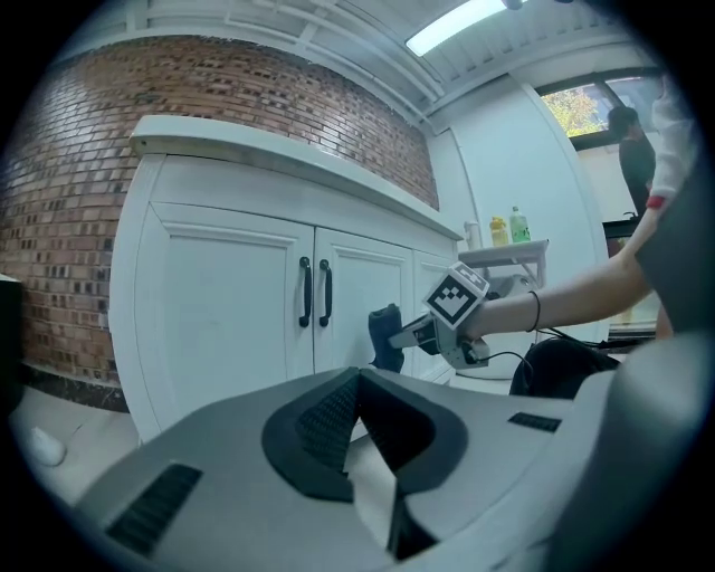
the surface at (482, 344) distance from lens:
23.9 cm
measured depth of the surface at (407, 388):
7.7 cm
the surface at (253, 254) z distance from camera:
25.6 cm
the surface at (358, 129) compared to the surface at (334, 356), nearer:
the surface at (334, 356)
the surface at (463, 221) depth (from camera):
164.3 cm
the surface at (428, 184) distance to camera:
175.4 cm
